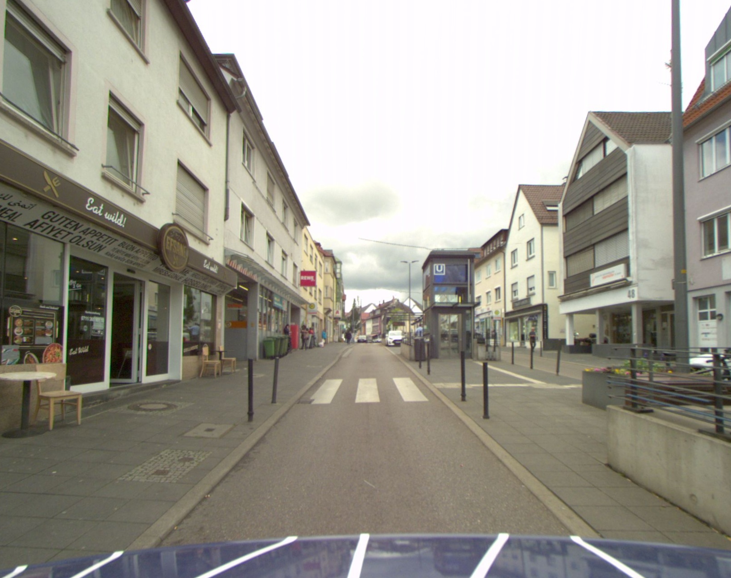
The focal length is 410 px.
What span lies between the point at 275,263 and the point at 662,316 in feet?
66.5

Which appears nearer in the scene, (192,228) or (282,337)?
(192,228)

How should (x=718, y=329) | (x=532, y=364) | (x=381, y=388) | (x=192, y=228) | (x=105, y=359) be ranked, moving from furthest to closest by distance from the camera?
1. (x=532, y=364)
2. (x=718, y=329)
3. (x=192, y=228)
4. (x=381, y=388)
5. (x=105, y=359)

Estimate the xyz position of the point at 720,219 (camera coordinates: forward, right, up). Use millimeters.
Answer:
(15875, 13431, 2550)

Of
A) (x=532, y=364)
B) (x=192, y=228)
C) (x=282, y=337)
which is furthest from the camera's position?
(x=282, y=337)

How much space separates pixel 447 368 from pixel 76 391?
38.0ft

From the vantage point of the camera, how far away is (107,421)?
21.3ft

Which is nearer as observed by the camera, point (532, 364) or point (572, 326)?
point (532, 364)

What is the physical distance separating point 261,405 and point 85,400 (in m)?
3.11

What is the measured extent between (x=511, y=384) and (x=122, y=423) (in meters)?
9.20

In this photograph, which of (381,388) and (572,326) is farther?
(572,326)

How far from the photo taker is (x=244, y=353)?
17.4m

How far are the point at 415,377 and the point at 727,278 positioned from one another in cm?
1163

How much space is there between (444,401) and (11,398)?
7.24m

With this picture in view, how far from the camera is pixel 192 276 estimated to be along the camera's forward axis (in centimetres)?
1014

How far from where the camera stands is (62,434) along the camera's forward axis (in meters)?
5.68

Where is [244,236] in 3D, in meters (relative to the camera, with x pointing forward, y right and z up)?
(16.50, -4.77, 2.00)

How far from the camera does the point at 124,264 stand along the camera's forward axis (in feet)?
25.6

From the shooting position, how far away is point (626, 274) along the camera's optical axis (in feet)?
66.1

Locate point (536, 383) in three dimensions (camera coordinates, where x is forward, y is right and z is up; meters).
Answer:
(11.46, 4.86, -2.69)

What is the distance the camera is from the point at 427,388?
10381 millimetres

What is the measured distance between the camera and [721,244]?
49.4 feet

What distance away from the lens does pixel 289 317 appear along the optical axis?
24.9 metres
